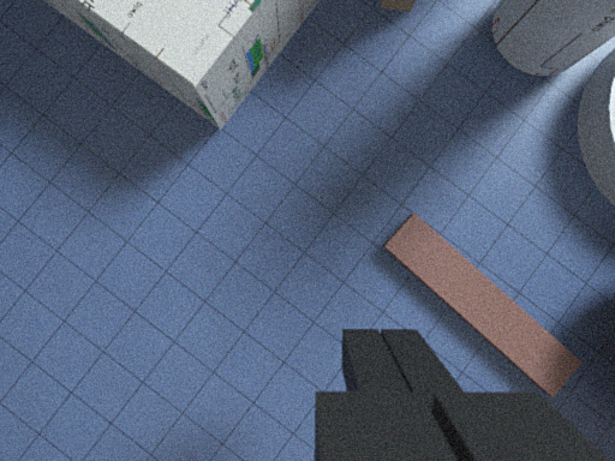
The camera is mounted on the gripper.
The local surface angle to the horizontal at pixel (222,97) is 90°.
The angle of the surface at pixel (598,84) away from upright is 0°.
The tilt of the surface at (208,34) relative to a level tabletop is 0°.
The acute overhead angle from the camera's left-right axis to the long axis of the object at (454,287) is 42°.
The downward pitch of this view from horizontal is 86°.
